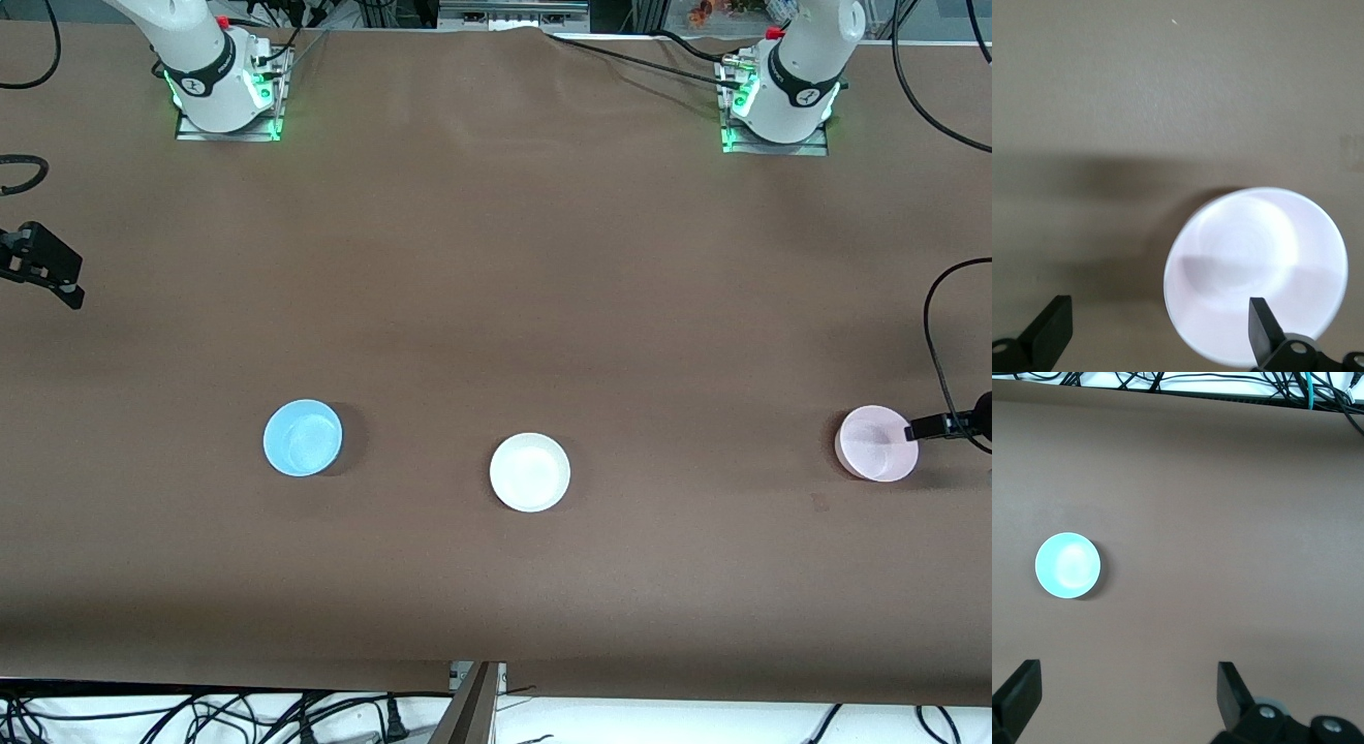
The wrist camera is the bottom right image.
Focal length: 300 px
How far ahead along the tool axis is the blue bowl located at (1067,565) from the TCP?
Approximately 42.1 centimeters.

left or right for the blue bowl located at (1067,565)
Left.

